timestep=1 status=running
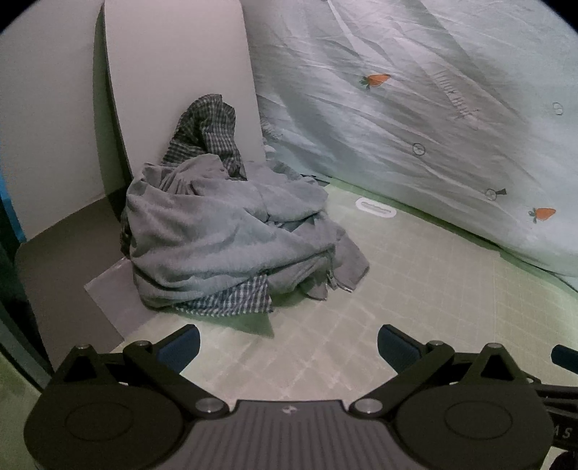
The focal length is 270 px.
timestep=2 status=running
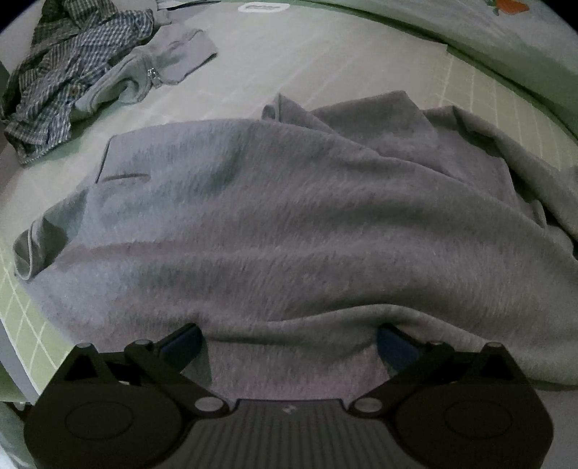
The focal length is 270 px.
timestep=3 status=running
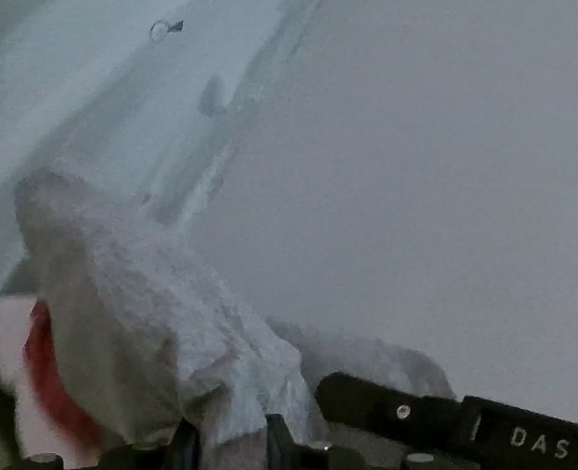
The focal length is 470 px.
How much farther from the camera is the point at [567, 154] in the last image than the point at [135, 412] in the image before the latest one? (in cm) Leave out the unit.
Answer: 41.4
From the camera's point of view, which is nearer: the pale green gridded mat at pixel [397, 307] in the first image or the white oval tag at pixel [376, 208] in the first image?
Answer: pale green gridded mat
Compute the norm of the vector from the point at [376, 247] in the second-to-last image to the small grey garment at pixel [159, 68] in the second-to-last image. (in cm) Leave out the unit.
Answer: 32.8
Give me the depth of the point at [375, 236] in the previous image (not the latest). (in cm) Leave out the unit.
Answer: 14.9
